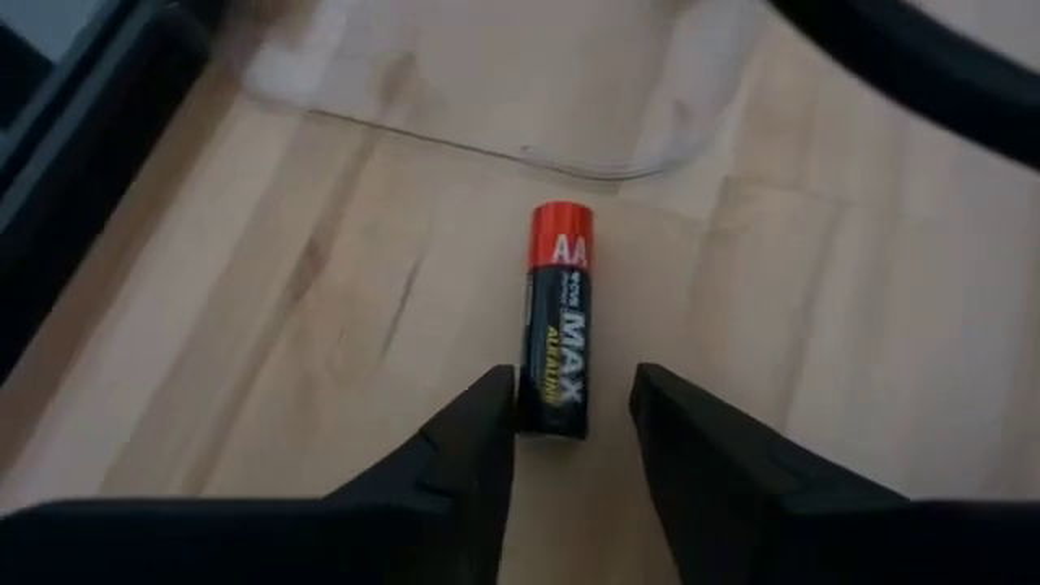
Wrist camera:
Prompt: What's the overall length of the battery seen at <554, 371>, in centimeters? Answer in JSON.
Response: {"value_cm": 4.9}

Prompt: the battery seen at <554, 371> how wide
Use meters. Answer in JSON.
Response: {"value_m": 0.013}

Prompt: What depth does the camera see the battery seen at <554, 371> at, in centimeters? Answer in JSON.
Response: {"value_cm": 10.1}

